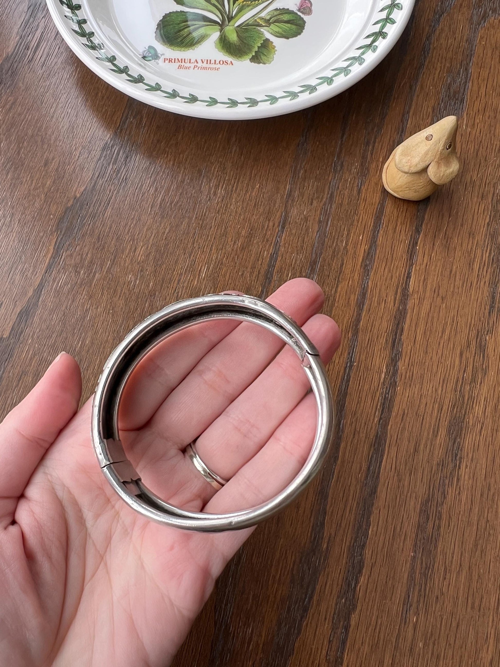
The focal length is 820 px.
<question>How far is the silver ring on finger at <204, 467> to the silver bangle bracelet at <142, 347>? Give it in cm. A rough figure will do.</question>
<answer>Around 4 centimetres.</answer>
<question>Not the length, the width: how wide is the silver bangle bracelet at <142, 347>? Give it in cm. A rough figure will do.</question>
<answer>I'd estimate 7 centimetres.</answer>
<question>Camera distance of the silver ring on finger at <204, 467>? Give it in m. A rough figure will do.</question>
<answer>About 0.25 metres.</answer>
